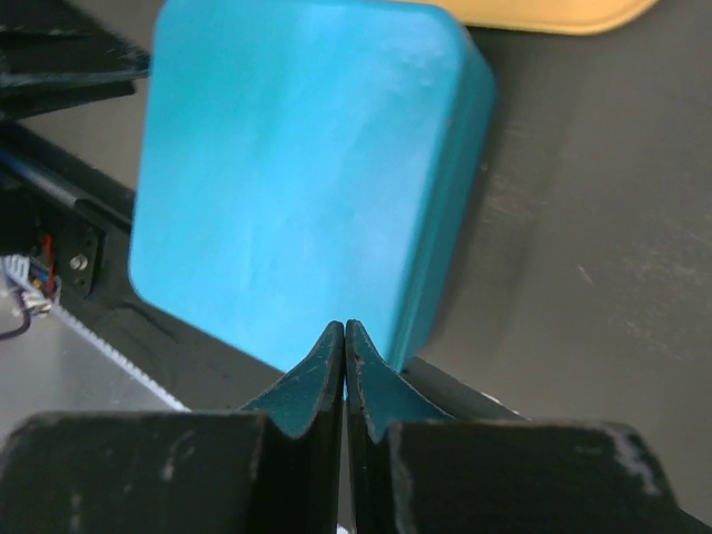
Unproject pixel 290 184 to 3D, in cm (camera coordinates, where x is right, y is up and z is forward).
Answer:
(-3.2, 4.3, 21.7)

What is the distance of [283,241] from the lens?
224mm

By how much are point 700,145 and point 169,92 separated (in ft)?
0.88

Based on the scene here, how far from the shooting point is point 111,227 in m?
0.39

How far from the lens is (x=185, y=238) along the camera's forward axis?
0.824 ft

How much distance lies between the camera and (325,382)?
91 millimetres

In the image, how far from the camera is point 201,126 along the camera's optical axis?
23.4 centimetres

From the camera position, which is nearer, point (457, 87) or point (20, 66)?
point (457, 87)

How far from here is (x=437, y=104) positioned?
0.18m

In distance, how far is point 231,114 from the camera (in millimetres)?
224

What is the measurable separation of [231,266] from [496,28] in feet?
0.62

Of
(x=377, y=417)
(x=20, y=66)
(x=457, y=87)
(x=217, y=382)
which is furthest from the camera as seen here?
(x=217, y=382)

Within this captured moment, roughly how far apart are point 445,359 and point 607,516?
0.25 meters

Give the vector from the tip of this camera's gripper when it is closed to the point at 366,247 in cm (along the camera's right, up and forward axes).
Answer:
(0.9, 3.1, 5.8)

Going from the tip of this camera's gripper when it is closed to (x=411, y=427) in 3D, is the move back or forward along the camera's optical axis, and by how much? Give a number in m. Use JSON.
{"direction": "back", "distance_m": 0.116}

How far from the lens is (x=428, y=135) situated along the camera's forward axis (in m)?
0.19

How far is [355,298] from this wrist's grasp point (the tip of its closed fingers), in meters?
0.07

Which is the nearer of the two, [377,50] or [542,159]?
[377,50]

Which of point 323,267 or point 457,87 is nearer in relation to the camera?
point 457,87

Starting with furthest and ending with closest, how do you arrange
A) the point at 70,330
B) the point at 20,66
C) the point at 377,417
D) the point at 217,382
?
1. the point at 70,330
2. the point at 217,382
3. the point at 20,66
4. the point at 377,417

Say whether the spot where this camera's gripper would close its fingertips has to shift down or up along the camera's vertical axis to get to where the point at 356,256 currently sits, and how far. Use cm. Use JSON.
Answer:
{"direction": "up", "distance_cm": 2.7}

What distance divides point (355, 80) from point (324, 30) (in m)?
0.03

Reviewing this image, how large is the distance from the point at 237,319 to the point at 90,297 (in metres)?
0.25

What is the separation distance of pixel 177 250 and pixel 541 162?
20.9 cm

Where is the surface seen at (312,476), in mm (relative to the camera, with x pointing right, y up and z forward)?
(-5, -23, 49)

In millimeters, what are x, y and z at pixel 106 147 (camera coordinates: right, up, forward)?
(-215, 106, 372)

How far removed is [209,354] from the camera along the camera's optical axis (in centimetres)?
35.6
